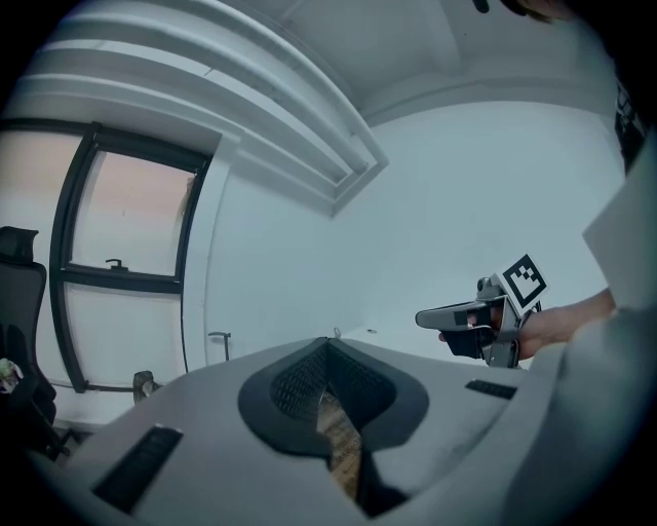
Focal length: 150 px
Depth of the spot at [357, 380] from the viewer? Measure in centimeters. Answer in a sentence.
I'd say 7.4 cm.
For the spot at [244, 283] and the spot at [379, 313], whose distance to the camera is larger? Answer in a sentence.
The spot at [379, 313] is more distant.
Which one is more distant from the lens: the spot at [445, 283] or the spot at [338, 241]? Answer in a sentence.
The spot at [338, 241] is farther.
